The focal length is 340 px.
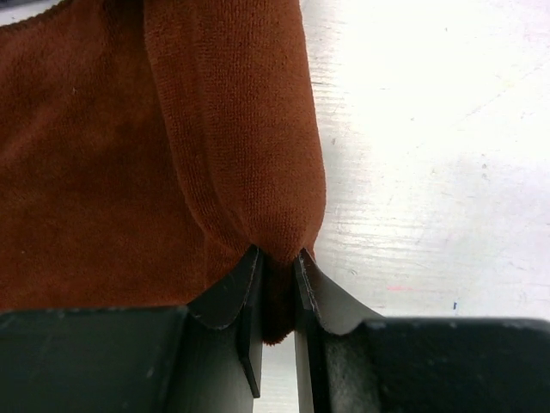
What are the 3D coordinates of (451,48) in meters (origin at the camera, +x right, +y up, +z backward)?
(0.080, 0.077, -0.158)

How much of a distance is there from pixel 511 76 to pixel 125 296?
224 millimetres

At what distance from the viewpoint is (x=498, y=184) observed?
17.2cm

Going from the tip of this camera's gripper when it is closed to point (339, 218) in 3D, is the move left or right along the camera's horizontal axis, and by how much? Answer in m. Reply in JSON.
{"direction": "right", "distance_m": 0.031}

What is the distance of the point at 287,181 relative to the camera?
0.132 metres

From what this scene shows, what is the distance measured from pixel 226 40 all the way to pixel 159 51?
0.032m

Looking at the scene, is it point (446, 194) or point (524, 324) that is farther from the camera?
point (446, 194)

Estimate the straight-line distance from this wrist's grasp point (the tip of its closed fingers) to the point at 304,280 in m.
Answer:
0.050

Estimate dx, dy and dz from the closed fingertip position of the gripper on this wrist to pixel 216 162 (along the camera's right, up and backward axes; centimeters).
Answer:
(-2.5, 3.8, 1.0)

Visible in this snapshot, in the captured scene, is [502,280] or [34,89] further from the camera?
[502,280]

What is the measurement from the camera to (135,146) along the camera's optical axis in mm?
160

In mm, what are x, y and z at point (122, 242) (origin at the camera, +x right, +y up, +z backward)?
(-82, -15, -172)

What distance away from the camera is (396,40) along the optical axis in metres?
0.158

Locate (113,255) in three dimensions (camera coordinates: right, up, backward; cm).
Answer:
(-8.7, -2.2, -17.4)

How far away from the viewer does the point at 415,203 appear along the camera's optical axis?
0.571ft

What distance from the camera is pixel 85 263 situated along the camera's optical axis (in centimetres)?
17.6

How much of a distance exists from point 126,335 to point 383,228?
16.0 centimetres

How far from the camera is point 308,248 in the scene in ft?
0.460

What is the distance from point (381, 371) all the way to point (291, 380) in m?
0.186

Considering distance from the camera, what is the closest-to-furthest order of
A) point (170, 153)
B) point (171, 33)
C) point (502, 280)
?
point (171, 33) → point (170, 153) → point (502, 280)

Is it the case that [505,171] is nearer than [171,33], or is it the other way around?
[171,33]

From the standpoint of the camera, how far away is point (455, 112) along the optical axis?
0.540 feet

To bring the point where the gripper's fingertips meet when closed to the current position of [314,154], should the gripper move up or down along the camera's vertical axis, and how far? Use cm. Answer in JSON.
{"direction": "up", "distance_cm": 4.1}

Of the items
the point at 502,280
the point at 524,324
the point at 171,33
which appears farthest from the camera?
the point at 502,280

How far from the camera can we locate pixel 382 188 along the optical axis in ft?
0.566

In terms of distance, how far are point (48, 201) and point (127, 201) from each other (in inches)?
1.58

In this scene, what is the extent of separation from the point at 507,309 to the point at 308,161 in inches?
5.78
